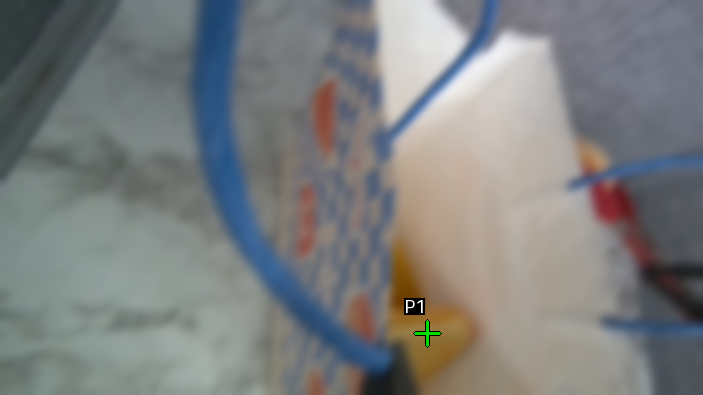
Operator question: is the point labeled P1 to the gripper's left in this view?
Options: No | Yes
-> No
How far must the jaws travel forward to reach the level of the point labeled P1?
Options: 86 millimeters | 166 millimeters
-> 86 millimeters
